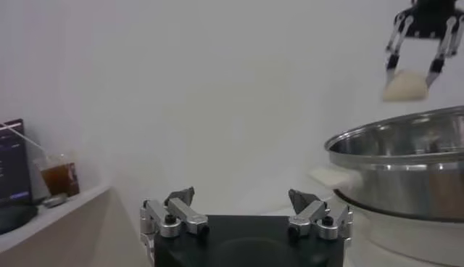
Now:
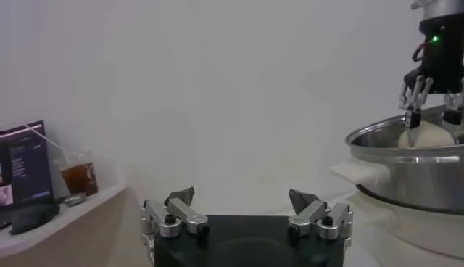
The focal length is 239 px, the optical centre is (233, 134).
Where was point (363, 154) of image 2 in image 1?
[340, 161]
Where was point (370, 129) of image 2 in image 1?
[348, 135]
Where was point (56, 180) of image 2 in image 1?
[36, 180]
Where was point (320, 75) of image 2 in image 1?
[304, 79]
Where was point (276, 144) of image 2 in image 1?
[261, 146]
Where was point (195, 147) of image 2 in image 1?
[180, 148]
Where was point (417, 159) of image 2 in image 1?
[389, 166]
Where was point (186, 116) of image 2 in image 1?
[172, 117]
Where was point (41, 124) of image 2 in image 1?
[20, 122]
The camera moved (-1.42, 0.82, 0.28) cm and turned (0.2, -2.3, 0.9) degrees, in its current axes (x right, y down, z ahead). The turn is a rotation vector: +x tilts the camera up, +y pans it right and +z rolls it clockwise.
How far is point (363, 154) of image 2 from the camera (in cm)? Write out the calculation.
Match in image 1: (340, 161)
Lens distortion: small
Without the rotation = (340, 161) rotated by (-0.2, 2.3, -0.9) degrees = (352, 161)
Disparity in x = 352 - 363 = -11 px
Pixels from centre = 352 - 233 = 119 px
Depth = (focal length · move right - pixels from centre · move ahead) / disparity = (239 · (-1.42) - 119 · 0.28) / (-11) = (-339.38 - 33.32) / (-11) = -372.7 / (-11) = 33.9 cm
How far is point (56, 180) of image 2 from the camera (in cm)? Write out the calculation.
Match in image 1: (36, 180)
Lens distortion: small
Without the rotation = (36, 180) rotated by (-0.2, 2.3, -0.9) degrees = (52, 182)
Disparity in x = 52 - 56 = -4 px, too small to triangulate
Depth ≈ 71.0 cm
